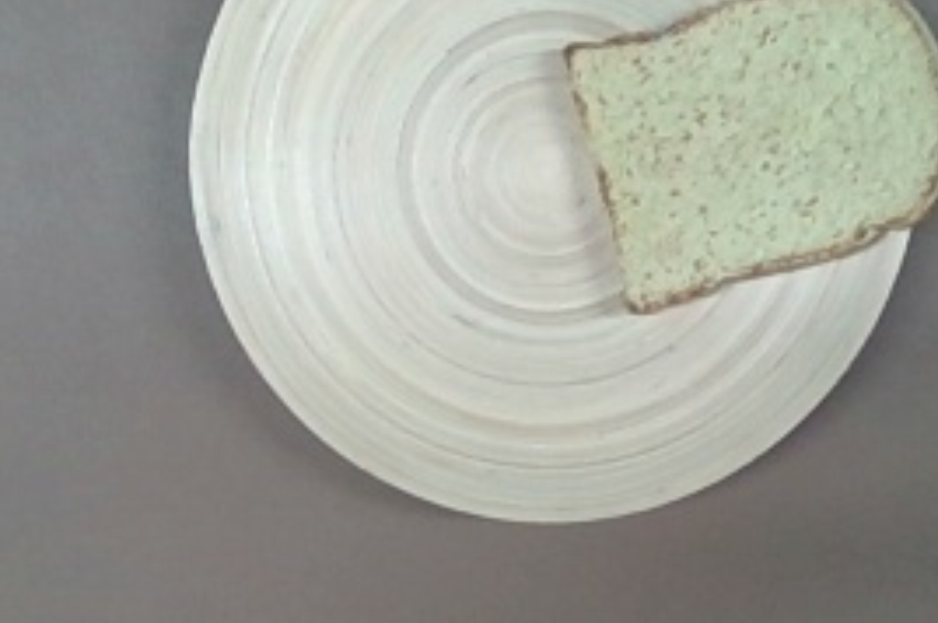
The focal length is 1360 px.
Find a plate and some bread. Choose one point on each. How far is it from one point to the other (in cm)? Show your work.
Plate: pixel (404, 232), depth ≈ 60.4 cm
Bread: pixel (771, 134), depth ≈ 55.3 cm
Offset across the image ≈ 15.4 cm
Depth offset = 60.4 − 55.3 = 5.1 cm
Total distance = √(offset across the image² + depth offset²) = √(15.4² + 5.1²) = 16.2 cm
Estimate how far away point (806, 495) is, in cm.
62.7
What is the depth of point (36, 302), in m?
0.63
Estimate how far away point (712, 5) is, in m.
0.57
